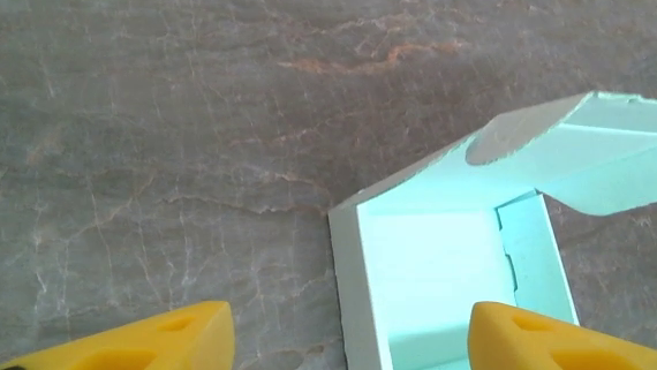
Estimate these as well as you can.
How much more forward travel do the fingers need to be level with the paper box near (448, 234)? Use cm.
Approximately 19.7 cm.

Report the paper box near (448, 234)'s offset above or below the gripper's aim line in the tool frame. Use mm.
119 mm down.

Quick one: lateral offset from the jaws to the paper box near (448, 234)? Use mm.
70 mm right.

